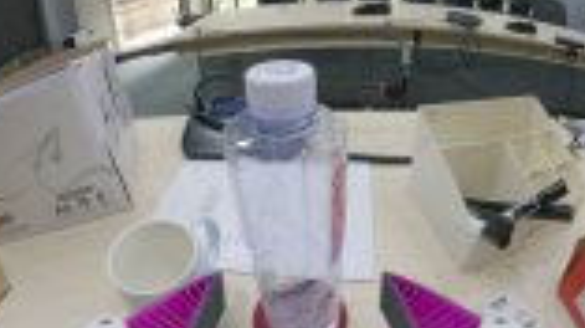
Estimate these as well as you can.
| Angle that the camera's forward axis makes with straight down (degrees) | 55 |
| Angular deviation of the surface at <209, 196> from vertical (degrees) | 89 |
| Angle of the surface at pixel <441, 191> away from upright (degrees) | 2 |
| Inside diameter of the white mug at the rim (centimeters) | 7.8 |
